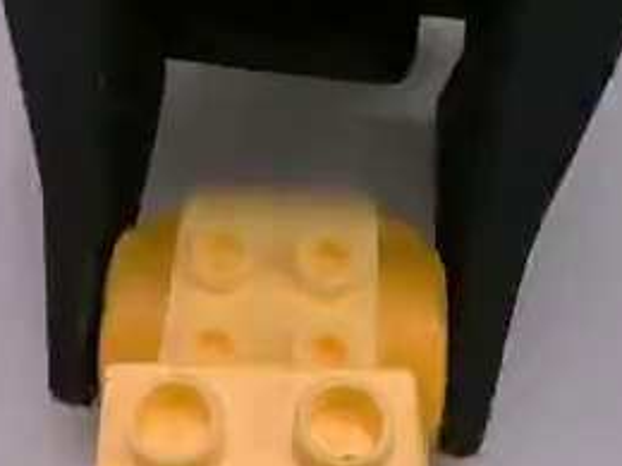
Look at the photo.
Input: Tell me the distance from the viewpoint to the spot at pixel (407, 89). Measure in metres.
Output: It's about 0.217 m away.
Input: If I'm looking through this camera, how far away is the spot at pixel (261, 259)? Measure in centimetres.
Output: Maybe 13.8 cm.
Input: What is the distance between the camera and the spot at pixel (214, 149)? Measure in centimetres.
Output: I'd estimate 20.6 cm.
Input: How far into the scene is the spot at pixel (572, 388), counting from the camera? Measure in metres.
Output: Roughly 0.178 m from the viewpoint.
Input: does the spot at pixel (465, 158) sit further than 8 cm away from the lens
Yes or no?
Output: Yes
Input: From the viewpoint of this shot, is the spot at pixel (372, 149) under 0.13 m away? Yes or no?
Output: No
